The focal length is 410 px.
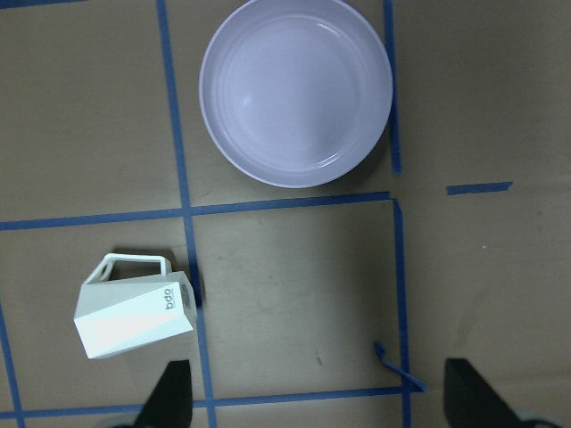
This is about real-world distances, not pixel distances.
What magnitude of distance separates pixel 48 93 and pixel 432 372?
548mm

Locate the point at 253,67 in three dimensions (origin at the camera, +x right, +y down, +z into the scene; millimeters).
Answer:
(-38, -156, 442)

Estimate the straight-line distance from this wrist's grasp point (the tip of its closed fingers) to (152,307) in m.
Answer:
0.305

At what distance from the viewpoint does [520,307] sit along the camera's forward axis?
48.6cm

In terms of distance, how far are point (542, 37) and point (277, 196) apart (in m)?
0.333

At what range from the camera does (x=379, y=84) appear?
432mm

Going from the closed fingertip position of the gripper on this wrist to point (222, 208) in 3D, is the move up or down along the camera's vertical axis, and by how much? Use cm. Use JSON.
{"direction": "up", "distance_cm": 6.4}

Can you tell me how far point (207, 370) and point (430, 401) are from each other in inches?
10.86

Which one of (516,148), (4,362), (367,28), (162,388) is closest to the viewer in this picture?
(162,388)

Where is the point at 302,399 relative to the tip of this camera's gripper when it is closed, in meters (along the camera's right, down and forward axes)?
(0.004, 0.171, 0.346)

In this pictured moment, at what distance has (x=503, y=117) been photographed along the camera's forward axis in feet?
1.485

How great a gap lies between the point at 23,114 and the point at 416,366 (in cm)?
53.8

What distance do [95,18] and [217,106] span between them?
0.531ft

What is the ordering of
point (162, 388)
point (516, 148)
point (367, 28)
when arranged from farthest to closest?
point (516, 148), point (367, 28), point (162, 388)

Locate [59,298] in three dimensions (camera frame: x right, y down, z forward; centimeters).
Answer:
(-27.3, 10.1, 48.8)

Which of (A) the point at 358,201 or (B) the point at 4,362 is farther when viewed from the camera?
(B) the point at 4,362

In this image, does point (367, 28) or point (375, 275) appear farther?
point (375, 275)

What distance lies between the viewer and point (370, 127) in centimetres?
44.0

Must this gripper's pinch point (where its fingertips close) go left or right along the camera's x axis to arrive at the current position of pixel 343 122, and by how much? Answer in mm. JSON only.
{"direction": "right", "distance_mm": 47}

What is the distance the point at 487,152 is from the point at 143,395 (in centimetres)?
49.8

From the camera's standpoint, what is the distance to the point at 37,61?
17.63 inches

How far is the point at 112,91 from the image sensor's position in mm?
452

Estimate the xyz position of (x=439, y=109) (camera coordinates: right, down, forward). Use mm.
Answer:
(164, -114, 452)

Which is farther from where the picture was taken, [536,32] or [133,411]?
[133,411]

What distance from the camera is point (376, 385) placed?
0.503 meters

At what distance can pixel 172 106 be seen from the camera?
45.4cm

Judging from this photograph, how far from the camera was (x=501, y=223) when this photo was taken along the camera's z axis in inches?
18.54
